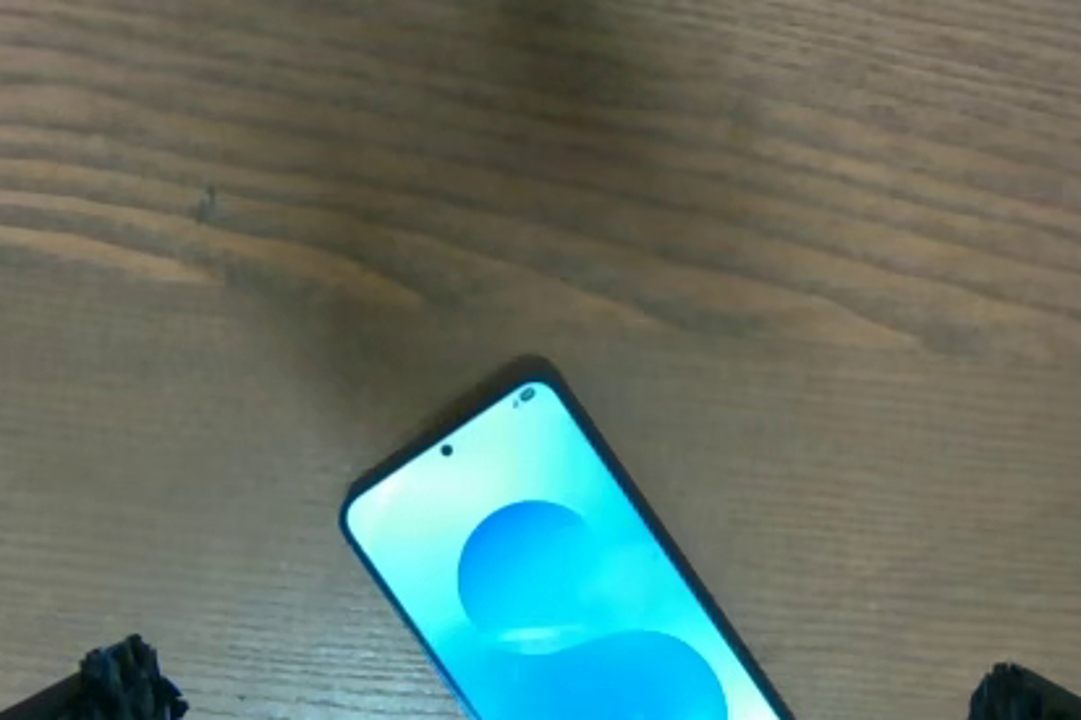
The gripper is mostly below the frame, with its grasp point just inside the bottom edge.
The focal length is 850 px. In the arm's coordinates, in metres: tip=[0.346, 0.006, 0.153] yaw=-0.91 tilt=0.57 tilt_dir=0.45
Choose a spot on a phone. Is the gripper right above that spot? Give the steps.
Phone: pixel (516, 548)
Spot straight below the gripper: (491, 582)
Offset right in the image ≈ 0.007 m
Offset up in the image ≈ 0.009 m
Image right, in the arm's axes = (cos(yaw), sin(yaw)) = (cos(-0.91), sin(-0.91)) = (0.614, -0.790)
Image up, in the arm's axes = (-sin(yaw), cos(yaw)) = (0.790, 0.614)
Move = offset right × image right + offset up × image up = 0.007 × (0.614, -0.790) + 0.009 × (0.790, 0.614) = (0.011, 0.000) m
Goal = tip + move = (0.346, 0.006) + (0.011, 0.000) = (0.357, 0.006) m
Length of the move = √(0.011² + 0.000²) = 0.011 m
Lined up (within 0.02 m)? 0.011 < 0.02, so yes
